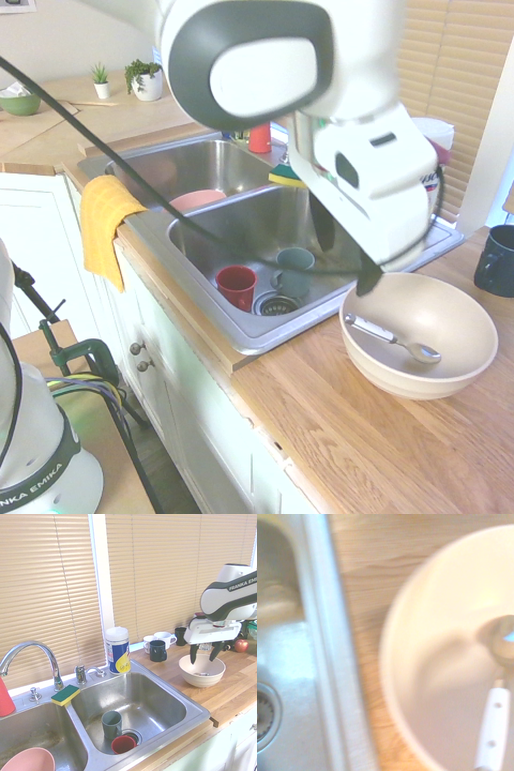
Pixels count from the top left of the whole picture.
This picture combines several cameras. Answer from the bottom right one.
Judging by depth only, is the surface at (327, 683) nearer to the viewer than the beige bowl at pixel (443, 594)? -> Nope.
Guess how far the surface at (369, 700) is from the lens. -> I'd say 30.3 cm.
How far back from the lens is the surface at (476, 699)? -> Its depth is about 28.6 cm.
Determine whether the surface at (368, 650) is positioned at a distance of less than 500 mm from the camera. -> Yep.
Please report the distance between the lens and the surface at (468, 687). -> Around 29.0 cm.
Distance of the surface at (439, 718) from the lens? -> 26.9 cm or so.
